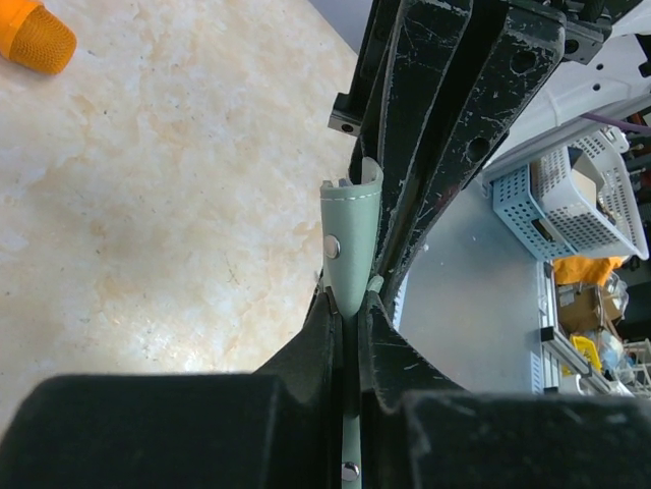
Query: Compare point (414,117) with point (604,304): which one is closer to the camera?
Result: Point (414,117)
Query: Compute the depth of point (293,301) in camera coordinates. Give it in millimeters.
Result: 461 millimeters
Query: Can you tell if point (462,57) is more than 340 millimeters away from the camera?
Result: No
